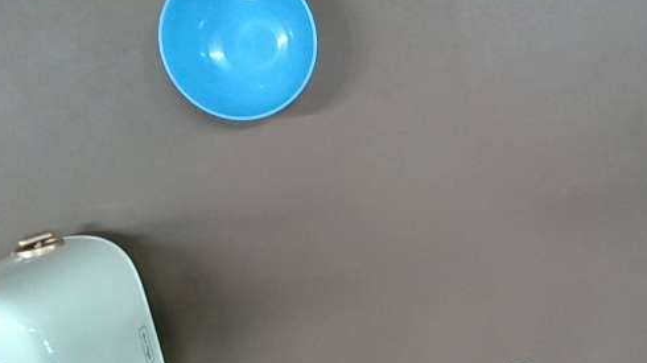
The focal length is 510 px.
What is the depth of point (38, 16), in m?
0.473
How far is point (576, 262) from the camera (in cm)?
55.2
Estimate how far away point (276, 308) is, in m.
0.549
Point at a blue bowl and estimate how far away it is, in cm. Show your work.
Pixel: (235, 27)
Edges: (159, 38), (316, 38)
Apparent size = 316 - 159 = 157 px
True size ≈ 13.3 cm
Depth = focal length * true size / apparent size = 510 * 13.3 / 157 = 43.2 cm
